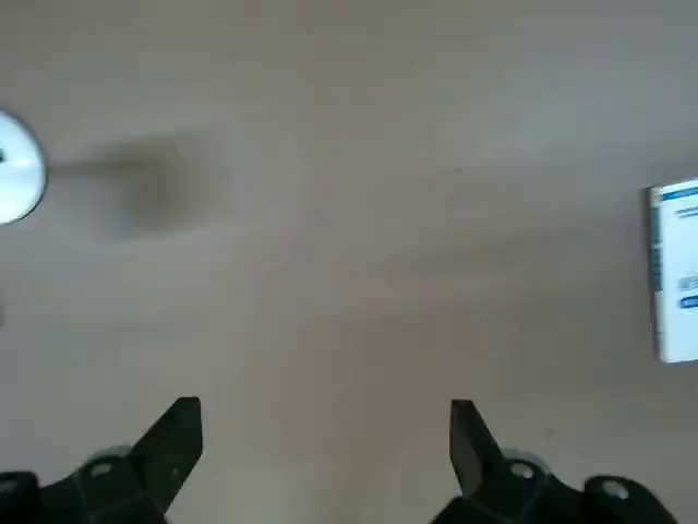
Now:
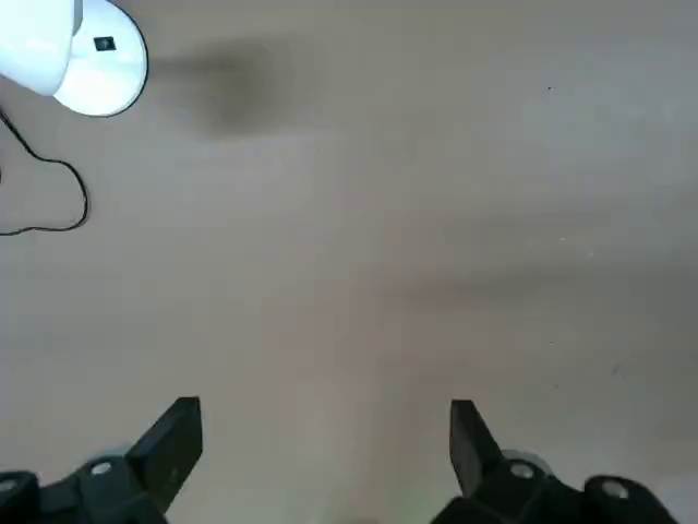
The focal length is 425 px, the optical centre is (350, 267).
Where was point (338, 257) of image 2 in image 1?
[261, 349]
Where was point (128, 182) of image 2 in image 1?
[36, 289]
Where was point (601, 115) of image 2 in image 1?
[511, 195]
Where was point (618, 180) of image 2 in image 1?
[534, 257]
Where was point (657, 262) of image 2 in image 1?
[579, 333]
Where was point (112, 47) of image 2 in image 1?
[3, 159]
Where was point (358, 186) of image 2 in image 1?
[274, 278]
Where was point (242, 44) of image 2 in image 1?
[142, 145]
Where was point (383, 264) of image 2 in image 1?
[307, 353]
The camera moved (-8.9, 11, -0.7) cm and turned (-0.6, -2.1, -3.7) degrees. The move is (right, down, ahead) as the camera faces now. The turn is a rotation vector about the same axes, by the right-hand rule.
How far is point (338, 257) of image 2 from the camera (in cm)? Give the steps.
In image 1: (261, 349)
Lens distortion: small
Without the rotation = (261, 349) rotated by (0.6, 2.1, 3.7) degrees = (272, 338)
Disparity in y = 338 - 257 = 81 px
Pixels from centre = 338 - 267 = 71 px
Depth = (focal length × move down - pixels from centre × move ahead) / disparity = (425 × 11 - 71 × (-0.7)) / 81 = (4675 - (-49.7)) / 81 = 4724.7 / 81 = 58.3 cm
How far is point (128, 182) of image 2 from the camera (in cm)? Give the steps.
In image 1: (36, 289)
Lens distortion: small
Without the rotation = (36, 289) rotated by (0.6, 2.1, 3.7) degrees = (59, 265)
Disparity in y = 265 - 182 = 83 px
Pixels from centre = 265 - 267 = -2 px
Depth = (focal length × move down - pixels from centre × move ahead) / disparity = (425 × 11 - (-2) × (-0.7)) / 83 = (4675 - 1.4) / 83 = 4673.6 / 83 = 56.3 cm
